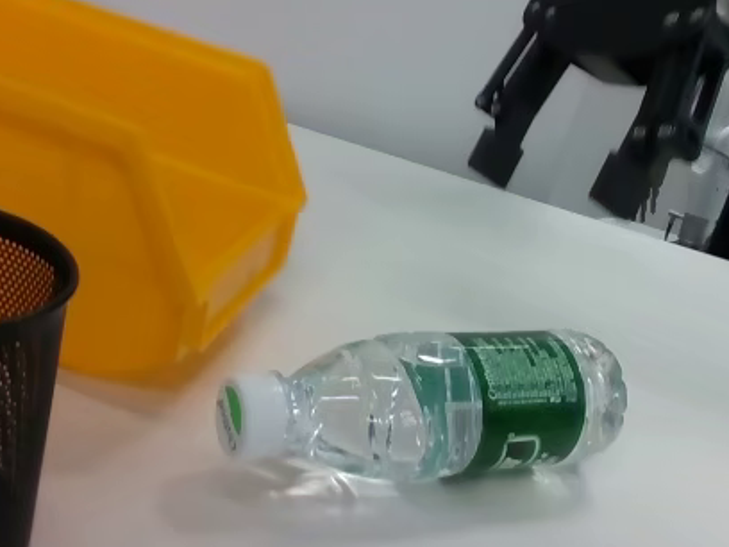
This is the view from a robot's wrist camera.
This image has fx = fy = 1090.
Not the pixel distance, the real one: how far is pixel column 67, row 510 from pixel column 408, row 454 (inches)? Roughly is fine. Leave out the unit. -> 5
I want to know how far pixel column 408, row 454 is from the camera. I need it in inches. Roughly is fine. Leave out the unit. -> 17
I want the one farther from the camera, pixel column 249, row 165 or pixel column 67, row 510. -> pixel column 249, row 165
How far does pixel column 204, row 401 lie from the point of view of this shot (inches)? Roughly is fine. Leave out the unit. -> 18
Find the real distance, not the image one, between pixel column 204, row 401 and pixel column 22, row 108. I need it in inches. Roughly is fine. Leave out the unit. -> 6
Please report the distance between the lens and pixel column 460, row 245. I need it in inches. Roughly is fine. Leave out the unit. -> 28
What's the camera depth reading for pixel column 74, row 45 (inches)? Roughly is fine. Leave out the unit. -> 21
